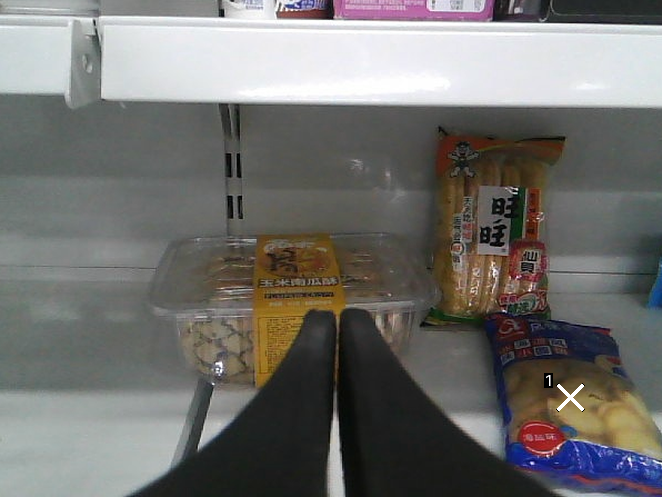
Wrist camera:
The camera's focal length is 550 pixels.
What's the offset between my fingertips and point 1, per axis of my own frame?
178mm to the right, then 208mm down, then 237mm forward.
